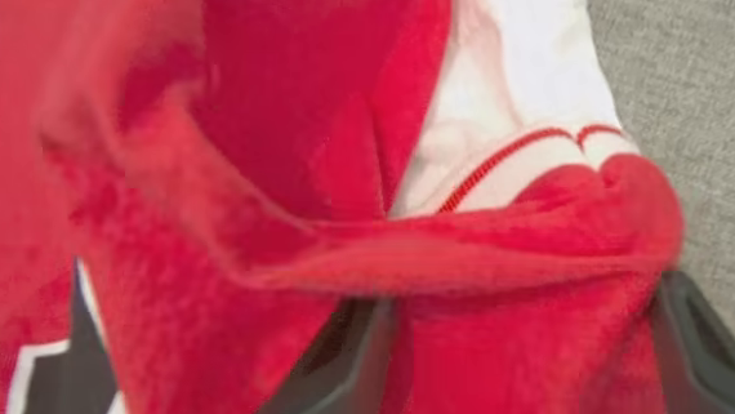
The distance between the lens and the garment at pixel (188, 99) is 10 centimetres.
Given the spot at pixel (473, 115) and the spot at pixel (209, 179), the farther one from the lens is the spot at pixel (473, 115).
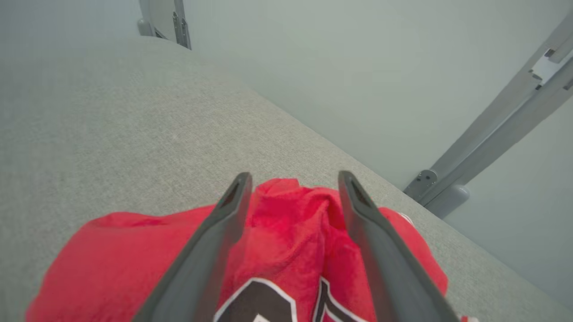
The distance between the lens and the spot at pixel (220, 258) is 7 centimetres.
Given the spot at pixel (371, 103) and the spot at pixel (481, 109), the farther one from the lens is the spot at pixel (371, 103).
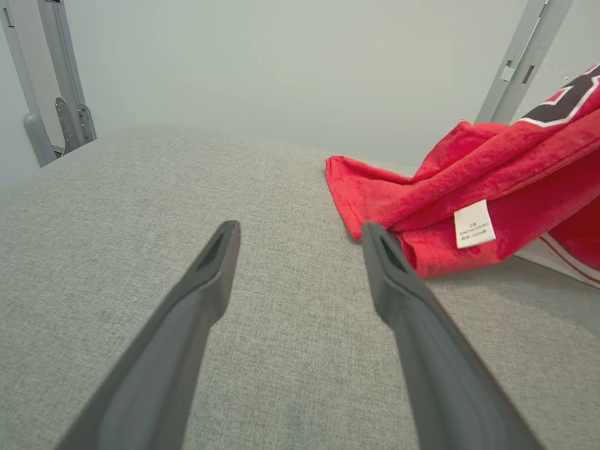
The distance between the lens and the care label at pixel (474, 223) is 23 centimetres.
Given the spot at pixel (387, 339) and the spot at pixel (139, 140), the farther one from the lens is the spot at pixel (139, 140).
